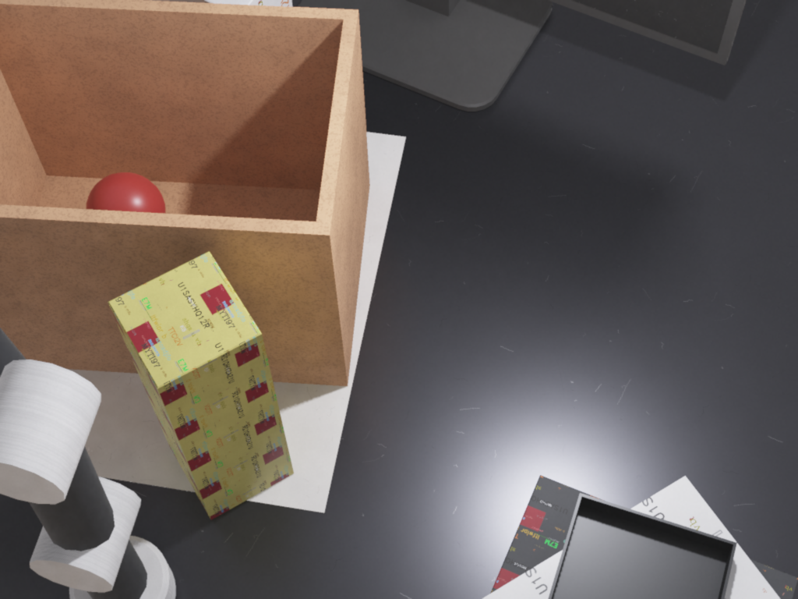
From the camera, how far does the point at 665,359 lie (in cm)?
102.5

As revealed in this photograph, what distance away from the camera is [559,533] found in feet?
2.986

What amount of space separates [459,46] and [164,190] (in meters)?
0.309

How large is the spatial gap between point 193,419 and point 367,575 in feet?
0.667

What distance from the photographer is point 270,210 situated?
3.621ft

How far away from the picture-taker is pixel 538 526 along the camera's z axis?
35.94 inches

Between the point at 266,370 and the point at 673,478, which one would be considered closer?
the point at 266,370

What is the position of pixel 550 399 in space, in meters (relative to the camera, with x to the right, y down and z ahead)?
(0.121, 0.080, 1.008)

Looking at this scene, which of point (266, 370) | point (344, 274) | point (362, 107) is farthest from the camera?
point (362, 107)

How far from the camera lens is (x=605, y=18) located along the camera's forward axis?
3.584 ft

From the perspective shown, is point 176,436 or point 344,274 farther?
point 344,274

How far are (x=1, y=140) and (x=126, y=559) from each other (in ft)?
1.227

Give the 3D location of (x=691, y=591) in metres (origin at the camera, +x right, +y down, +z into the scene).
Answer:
(0.201, 0.201, 0.867)

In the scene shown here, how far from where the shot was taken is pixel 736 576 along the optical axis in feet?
2.870

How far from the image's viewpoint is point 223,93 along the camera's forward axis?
3.311ft

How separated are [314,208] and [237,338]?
1.101 ft

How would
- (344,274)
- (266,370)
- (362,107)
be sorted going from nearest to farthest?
1. (266,370)
2. (344,274)
3. (362,107)

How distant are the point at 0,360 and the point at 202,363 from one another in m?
0.124

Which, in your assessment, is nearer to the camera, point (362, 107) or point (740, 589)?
point (740, 589)

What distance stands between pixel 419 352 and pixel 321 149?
19.1 cm

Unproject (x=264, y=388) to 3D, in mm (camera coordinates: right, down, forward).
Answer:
(-90, 59, 845)

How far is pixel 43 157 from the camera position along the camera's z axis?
1105mm

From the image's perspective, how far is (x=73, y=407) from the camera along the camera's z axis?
2.198 feet
